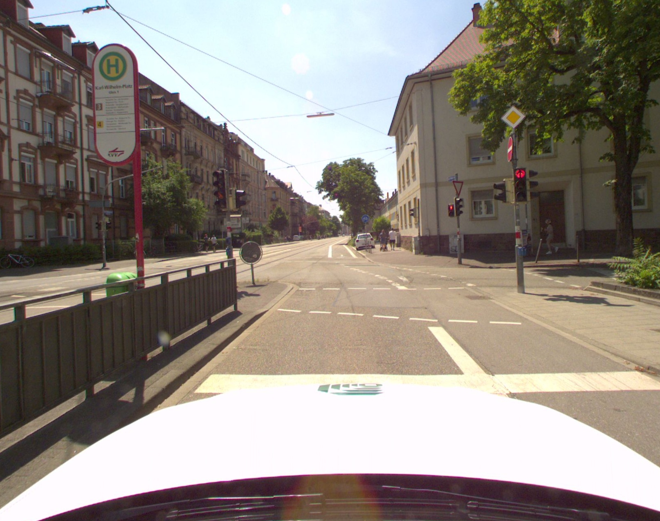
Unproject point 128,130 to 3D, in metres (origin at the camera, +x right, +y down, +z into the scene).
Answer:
(-2.34, -1.50, 4.61)

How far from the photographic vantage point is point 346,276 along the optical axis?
14.3 m

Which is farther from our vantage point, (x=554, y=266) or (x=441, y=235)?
(x=441, y=235)

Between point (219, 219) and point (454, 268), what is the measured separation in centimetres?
5296

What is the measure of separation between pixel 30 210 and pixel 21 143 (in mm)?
4460

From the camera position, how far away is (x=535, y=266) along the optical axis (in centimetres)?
1562

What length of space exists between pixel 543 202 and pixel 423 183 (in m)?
6.47

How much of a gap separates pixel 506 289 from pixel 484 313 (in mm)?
3195

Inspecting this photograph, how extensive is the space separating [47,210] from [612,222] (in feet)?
118

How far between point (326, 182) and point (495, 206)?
135 ft

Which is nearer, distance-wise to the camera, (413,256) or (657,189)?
(657,189)

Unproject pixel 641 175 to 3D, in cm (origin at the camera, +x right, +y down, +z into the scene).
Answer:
(1447, -392, 1762)

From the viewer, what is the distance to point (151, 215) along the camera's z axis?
36253 millimetres

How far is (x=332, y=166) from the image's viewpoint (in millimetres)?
63957

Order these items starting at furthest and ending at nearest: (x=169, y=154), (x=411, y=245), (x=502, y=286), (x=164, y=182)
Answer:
1. (x=169, y=154)
2. (x=164, y=182)
3. (x=411, y=245)
4. (x=502, y=286)

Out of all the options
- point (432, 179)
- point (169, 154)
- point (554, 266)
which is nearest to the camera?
point (554, 266)

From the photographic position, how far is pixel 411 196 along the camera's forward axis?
1036 inches

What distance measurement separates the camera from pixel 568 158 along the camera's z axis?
759 inches

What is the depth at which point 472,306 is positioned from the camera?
827cm

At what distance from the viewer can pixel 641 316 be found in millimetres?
6438

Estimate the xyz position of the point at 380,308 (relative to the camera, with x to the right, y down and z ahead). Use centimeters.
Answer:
(107, 96, 829)

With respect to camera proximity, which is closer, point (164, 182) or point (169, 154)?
point (164, 182)

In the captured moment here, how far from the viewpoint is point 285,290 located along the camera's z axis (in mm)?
10866
